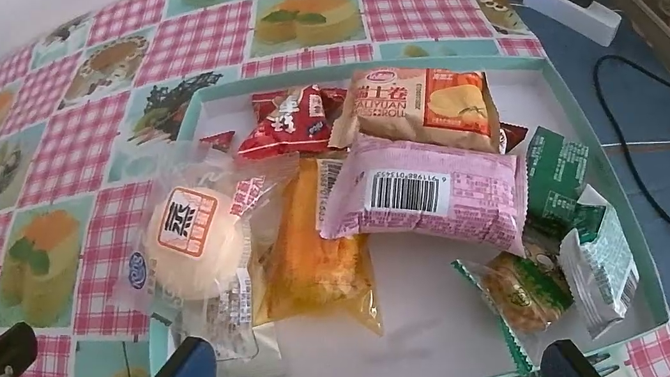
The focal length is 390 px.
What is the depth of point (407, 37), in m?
0.347
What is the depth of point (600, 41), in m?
0.355
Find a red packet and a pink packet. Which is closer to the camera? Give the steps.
Red packet: pixel (295, 125), depth: about 24.3 cm
Pink packet: pixel (391, 186), depth: about 18.7 cm
Comparison: 18.7 < 24.3
Closer: pink packet
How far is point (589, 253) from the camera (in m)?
0.167
